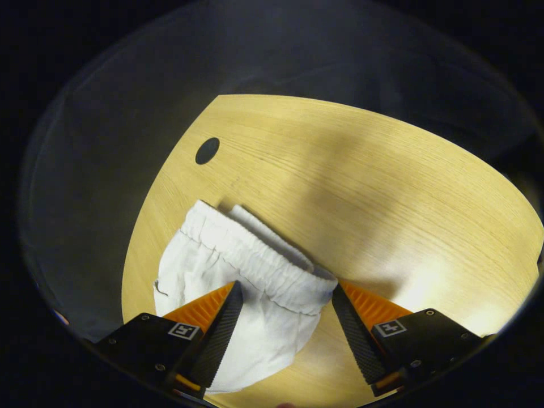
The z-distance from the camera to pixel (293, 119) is 8.6 inches.
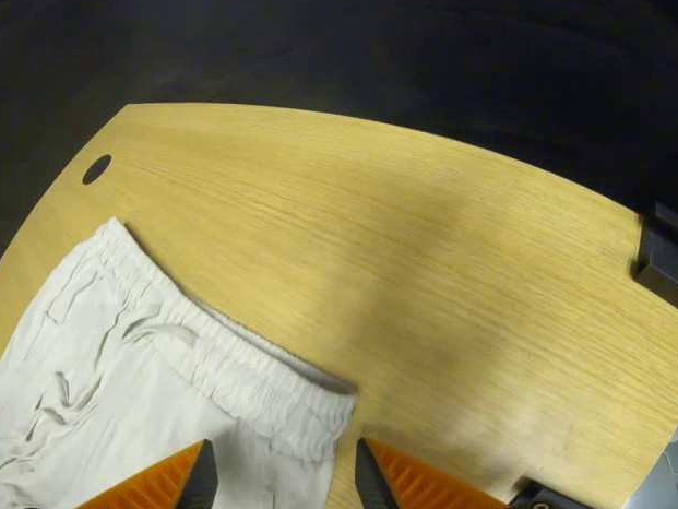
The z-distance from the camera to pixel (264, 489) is 5.2 inches.
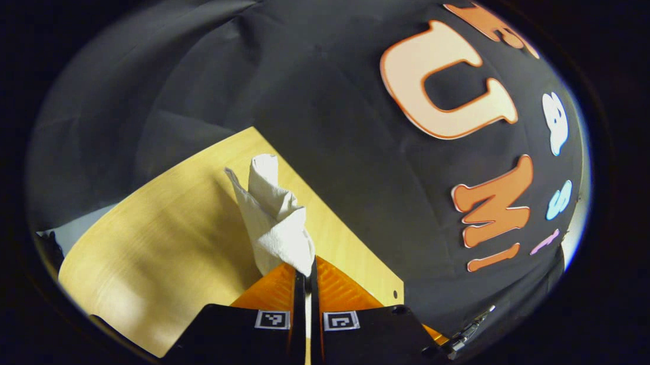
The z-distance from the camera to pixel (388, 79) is 14.6 inches.
